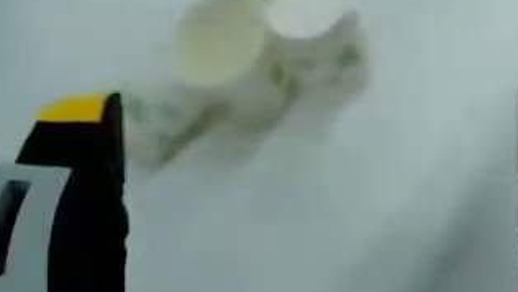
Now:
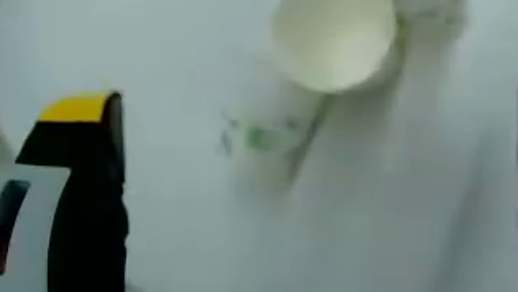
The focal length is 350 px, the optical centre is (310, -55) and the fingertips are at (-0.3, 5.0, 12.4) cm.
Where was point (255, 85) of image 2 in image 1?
[153, 71]
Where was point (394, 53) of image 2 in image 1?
[268, 87]
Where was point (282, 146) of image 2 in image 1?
[154, 124]
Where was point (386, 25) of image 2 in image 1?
[253, 53]
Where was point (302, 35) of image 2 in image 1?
[195, 39]
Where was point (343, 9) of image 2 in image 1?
[227, 28]
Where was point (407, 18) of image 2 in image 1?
[284, 62]
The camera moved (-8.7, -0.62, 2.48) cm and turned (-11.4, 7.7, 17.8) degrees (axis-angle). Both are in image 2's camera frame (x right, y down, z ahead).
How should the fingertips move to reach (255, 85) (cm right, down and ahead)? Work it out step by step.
Match in image 1: (153, 71)
Lens distortion: too large to triangulate
Depth by eye ≈ 21.8 cm
Right of the camera ≈ -3.6 cm
Down from the camera ≈ 9.3 cm
From the fingertips = (right, down, depth) - fingertips = (-3.6, 9.3, 21.8) - (-0.3, 5.0, 12.4) = (-3.3, 4.3, 9.4) cm
Is that point where the fingertips would close? no
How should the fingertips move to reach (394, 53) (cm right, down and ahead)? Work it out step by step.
Match in image 1: (268, 87)
Lens distortion: small
With the camera's turn undone = (268, 87) rotated by (11.4, -7.7, -17.8) degrees = (257, 26)
Disparity in x = 257 - 394 = -137 px
Pixels from centre = 257 - 310 = -53 px
Depth = (focal length * move right - pixels from centre * move ahead) / disparity = (350 * (-8.7) - (-53) * 2.48) / (-137) = (-3045 - (-131.44)) / (-137) = -2913.56 / (-137) = 21.3 cm
Right of the camera ≈ 5.4 cm
Down from the camera ≈ 6.9 cm
From the fingertips = (right, down, depth) - fingertips = (5.4, 6.9, 21.3) - (-0.3, 5.0, 12.4) = (5.7, 1.9, 8.9) cm
Is that point where the fingertips would close? no
